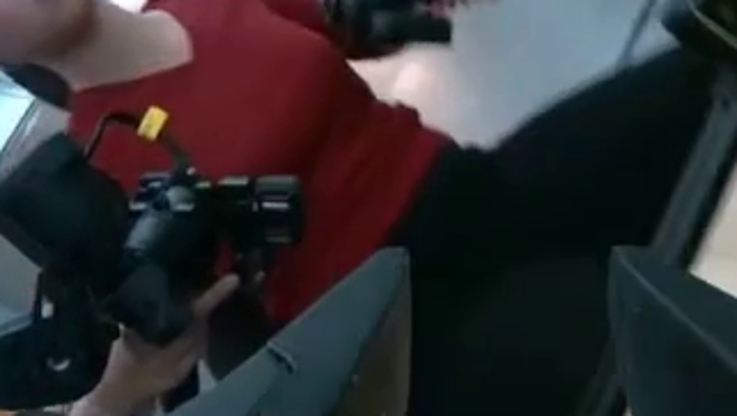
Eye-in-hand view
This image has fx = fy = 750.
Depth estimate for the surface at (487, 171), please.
about 0.78 meters
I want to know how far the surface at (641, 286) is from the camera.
about 0.09 meters
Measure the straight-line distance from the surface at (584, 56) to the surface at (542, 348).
about 1.86 meters
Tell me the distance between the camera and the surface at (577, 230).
about 0.69 meters
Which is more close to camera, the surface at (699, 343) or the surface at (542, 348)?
the surface at (699, 343)
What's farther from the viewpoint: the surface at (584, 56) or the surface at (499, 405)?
the surface at (584, 56)
